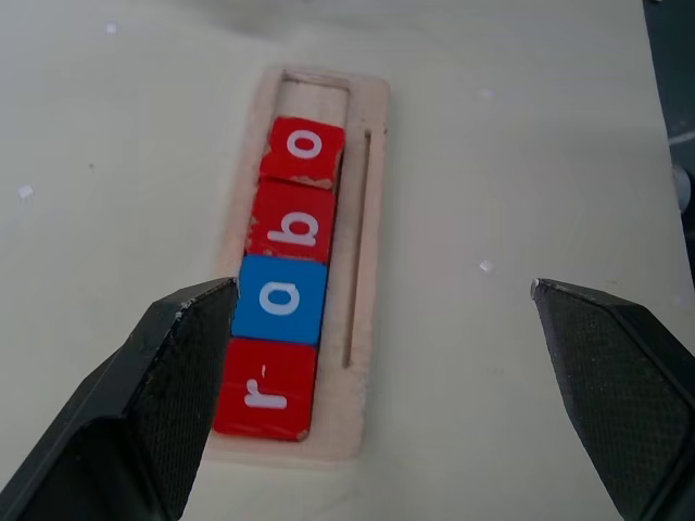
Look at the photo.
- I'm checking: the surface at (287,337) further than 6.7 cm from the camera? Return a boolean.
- true
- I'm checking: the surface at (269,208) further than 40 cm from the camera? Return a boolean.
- false
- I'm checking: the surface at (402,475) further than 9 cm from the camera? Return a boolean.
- true
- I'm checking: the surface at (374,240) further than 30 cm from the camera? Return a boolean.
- false
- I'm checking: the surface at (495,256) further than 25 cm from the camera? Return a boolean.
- false
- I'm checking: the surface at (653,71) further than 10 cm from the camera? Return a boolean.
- true
